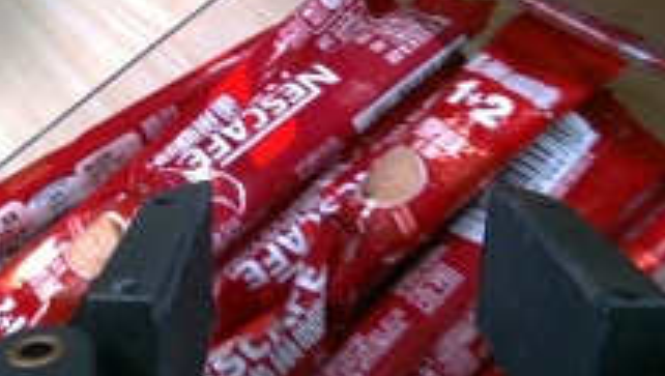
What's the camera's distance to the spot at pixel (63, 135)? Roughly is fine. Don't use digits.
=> Two hundred forty-six millimetres.
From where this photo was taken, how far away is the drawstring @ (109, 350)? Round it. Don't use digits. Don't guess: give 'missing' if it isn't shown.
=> missing
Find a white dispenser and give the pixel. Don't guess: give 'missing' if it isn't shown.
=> missing
